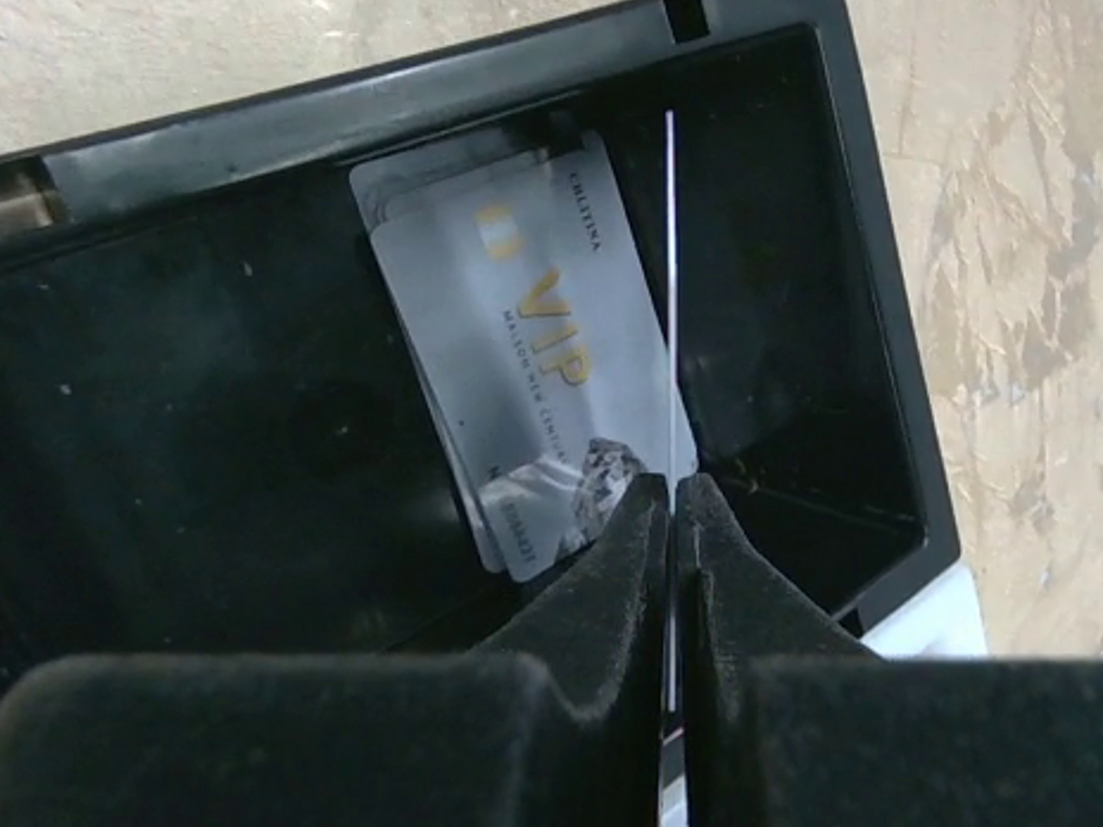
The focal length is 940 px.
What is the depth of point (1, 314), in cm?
15.5
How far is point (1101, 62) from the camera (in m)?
0.33
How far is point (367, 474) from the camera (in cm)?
19.4
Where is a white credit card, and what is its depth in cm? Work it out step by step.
Location: (512, 272)
Endpoints: (422, 379), (650, 303)
Span in pixels = √((650 - 422)² + (379 - 303)²) = 240 px
Physical span ≈ 5.6 cm
Depth = focal length × physical span / span in pixels = 940 × 5.6 / 240 = 21.9 cm
